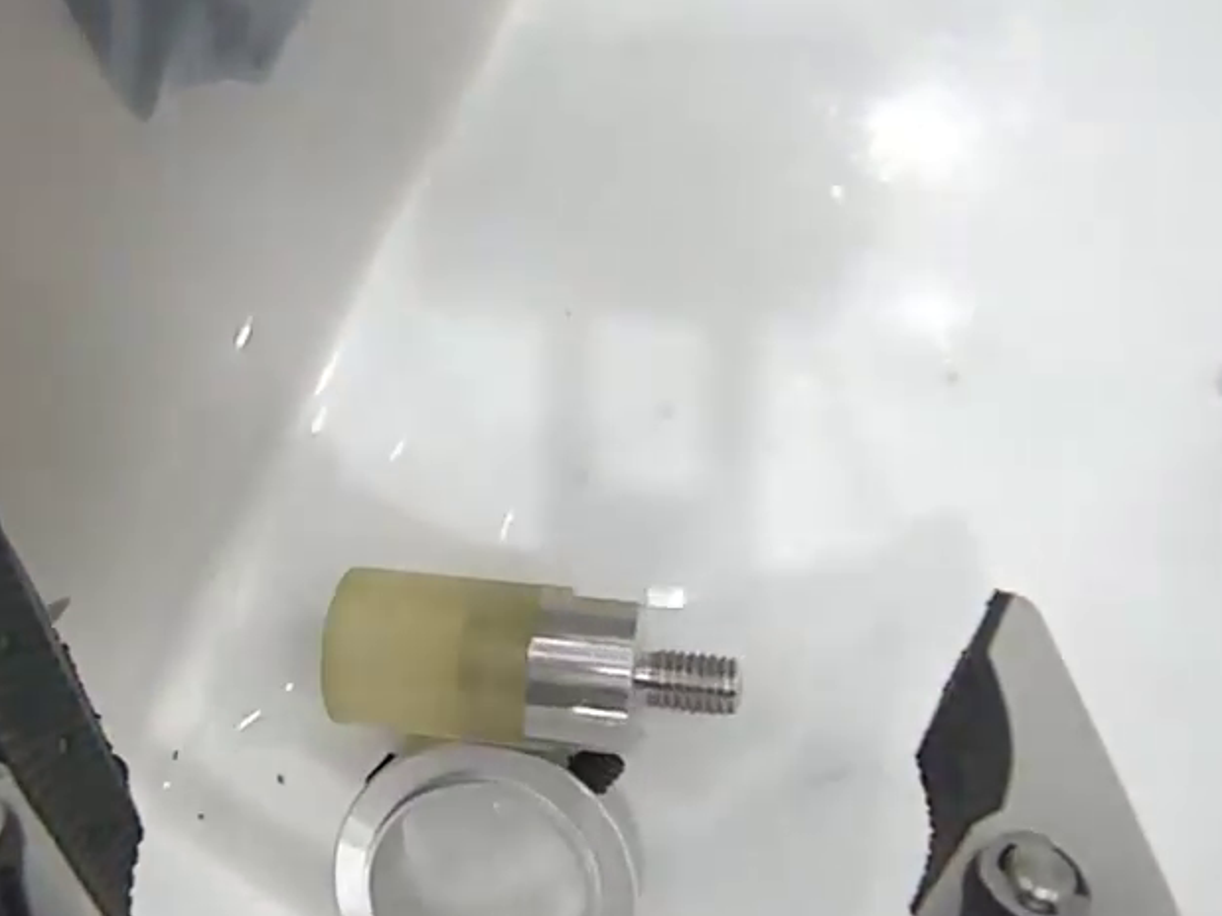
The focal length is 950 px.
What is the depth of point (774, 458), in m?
0.15
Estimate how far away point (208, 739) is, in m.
0.17
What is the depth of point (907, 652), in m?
0.15
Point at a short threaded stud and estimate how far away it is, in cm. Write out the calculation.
Location: (508, 664)
Endpoints: (320, 642), (739, 695)
Size in pixels = sqrt((739 - 320)^2 + (695 - 642)^2) = 422 px
Actual size: about 7.0 cm
Depth = focal length * actual size / size in pixels = 950 * 7.0 / 422 = 15.8 cm
